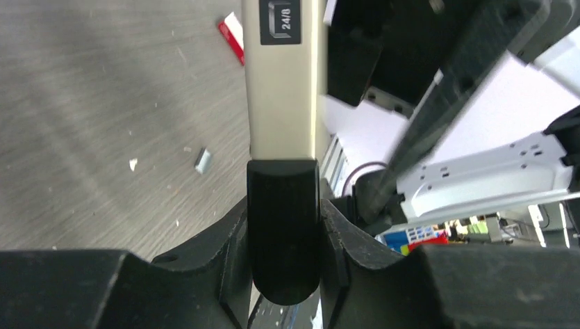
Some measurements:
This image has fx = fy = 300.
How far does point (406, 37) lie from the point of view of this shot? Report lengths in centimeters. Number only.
16.7
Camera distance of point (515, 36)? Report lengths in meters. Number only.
0.130
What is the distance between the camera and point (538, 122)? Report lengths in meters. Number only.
0.635
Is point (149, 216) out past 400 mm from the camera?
No
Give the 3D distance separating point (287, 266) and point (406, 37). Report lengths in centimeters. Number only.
13.8
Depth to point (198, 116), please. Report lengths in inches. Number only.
13.0
